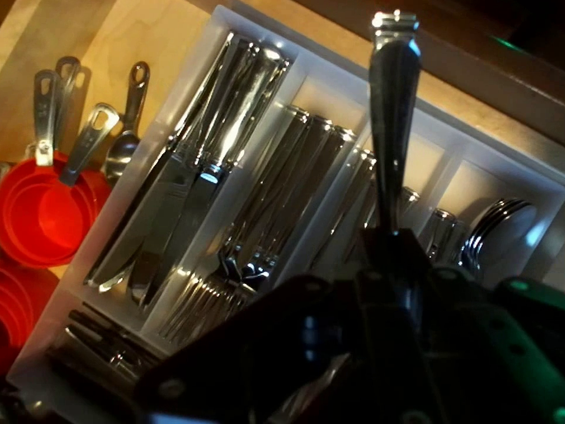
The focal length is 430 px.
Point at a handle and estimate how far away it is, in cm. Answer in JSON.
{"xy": [95, 131], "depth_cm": 33.3}
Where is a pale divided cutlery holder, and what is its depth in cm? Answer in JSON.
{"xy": [466, 169], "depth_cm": 33.8}
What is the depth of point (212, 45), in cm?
35.3
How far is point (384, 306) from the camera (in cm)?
10.5
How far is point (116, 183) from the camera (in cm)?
35.8
